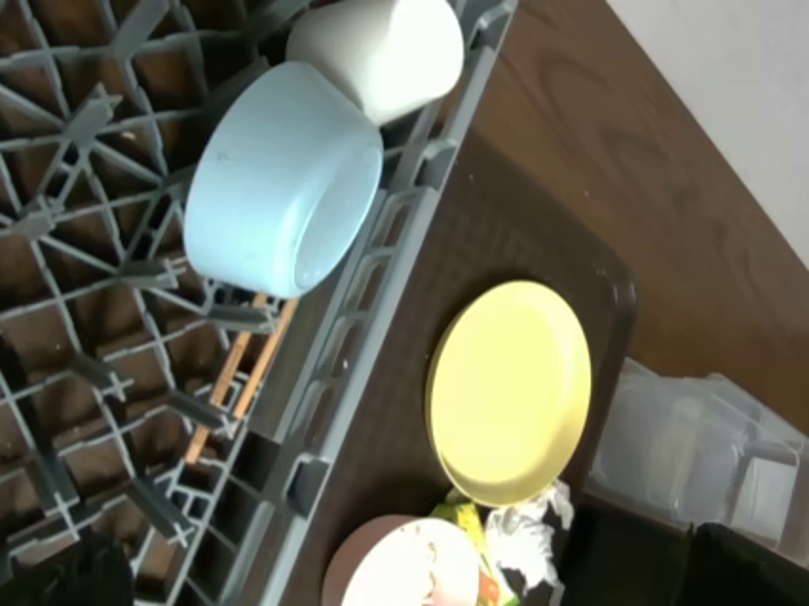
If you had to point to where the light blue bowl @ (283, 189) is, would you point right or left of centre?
left

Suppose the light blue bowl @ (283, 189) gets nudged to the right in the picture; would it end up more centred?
yes

